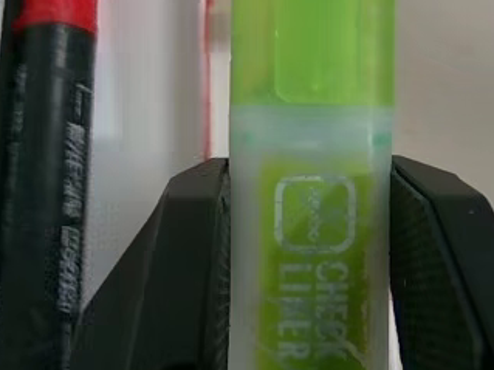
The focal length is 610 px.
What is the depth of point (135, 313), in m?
0.063
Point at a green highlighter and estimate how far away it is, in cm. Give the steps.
Position in the image: (313, 144)
Endpoints: (233, 189), (388, 191)
Size in pixels = √((388 - 233)² + (191 - 189)²) = 155 px
True size ≈ 2.2 cm
Distance from the camera = focal length · true size / size in pixels = 610 · 2.2 / 155 = 8.7 cm
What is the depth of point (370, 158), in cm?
8.5
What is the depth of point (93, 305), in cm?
6.4
